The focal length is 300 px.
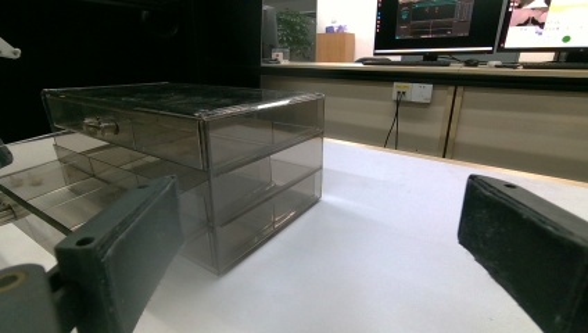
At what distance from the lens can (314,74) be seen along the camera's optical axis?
134.7 cm

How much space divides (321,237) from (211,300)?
97mm

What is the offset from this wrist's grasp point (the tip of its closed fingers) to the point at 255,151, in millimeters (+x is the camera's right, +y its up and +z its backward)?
(-34, 16, -87)

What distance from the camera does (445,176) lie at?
356 millimetres

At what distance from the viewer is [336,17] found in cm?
177.8

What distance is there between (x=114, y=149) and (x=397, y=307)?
0.222 m

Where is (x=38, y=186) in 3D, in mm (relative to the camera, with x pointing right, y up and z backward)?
(-241, -19, -282)

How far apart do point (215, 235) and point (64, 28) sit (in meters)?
0.627

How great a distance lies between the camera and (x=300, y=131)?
0.783ft

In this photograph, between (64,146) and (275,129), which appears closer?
(275,129)

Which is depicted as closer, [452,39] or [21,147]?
[21,147]

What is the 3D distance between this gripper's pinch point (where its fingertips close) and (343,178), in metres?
0.242

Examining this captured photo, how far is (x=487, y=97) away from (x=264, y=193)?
110.7 cm

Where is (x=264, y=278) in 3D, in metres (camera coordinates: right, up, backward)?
(-0.019, -0.072, -0.194)

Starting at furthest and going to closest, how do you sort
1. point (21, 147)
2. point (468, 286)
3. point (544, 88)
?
point (544, 88)
point (21, 147)
point (468, 286)

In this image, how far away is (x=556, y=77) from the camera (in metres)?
0.922

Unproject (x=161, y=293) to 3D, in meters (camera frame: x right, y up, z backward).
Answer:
(-0.078, -0.075, -0.177)

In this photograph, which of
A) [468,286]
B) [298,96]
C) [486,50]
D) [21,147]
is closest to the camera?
[468,286]

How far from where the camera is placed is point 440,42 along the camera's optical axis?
1294 millimetres

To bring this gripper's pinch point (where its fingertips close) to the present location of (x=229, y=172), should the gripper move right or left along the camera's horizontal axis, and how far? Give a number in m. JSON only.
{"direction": "left", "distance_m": 0.048}

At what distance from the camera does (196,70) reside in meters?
0.711

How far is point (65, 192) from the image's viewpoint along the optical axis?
296mm

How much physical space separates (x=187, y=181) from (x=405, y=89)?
1146 millimetres

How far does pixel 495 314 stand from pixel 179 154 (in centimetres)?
20.4

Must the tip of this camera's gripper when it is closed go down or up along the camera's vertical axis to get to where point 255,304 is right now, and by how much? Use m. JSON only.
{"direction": "down", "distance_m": 0.073}

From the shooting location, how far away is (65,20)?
0.568m

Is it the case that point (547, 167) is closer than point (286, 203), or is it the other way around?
point (286, 203)
